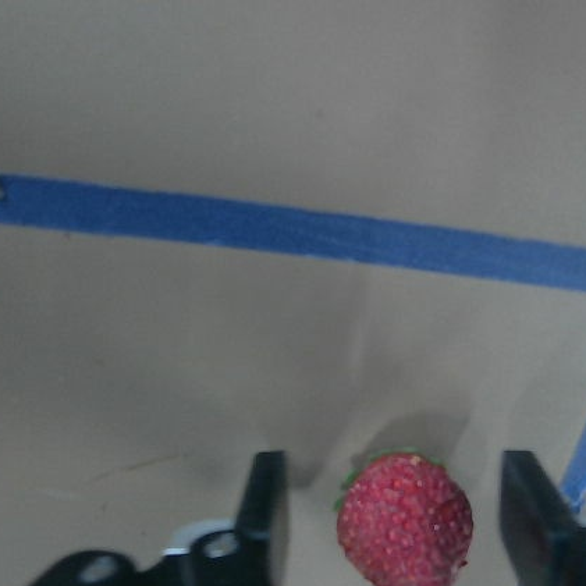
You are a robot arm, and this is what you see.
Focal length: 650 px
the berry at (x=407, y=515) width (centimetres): 2.9
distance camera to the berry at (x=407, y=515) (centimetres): 13.9
